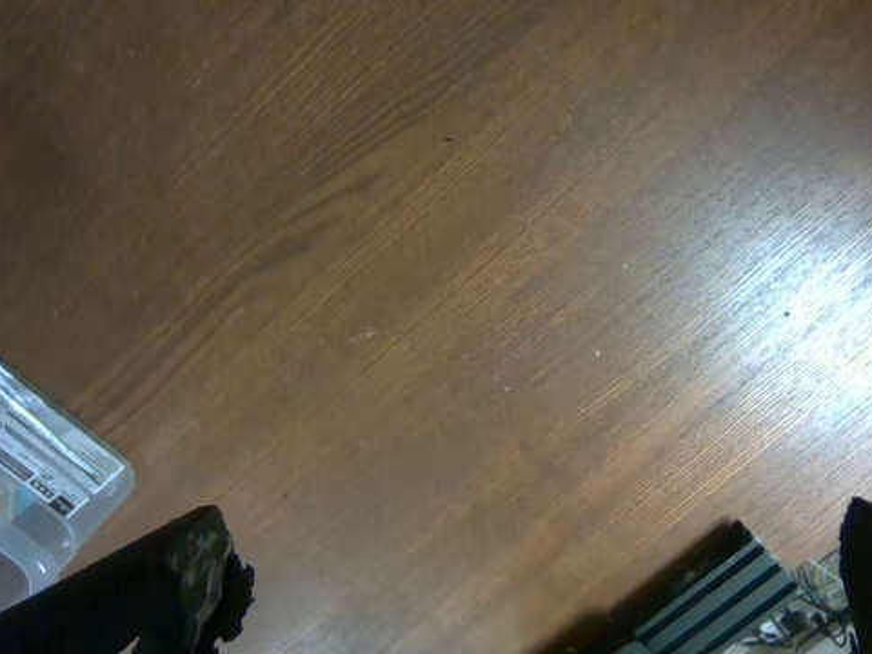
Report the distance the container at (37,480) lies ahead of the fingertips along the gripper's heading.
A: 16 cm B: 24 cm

A

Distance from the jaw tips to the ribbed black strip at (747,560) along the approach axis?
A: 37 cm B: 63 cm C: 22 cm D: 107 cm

C

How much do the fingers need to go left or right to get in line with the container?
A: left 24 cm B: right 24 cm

A

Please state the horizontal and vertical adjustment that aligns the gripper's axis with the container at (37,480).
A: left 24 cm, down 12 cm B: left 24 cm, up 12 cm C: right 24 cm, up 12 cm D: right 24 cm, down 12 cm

A

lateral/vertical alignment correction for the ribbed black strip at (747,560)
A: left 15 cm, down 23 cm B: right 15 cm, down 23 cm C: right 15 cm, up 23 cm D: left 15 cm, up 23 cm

B

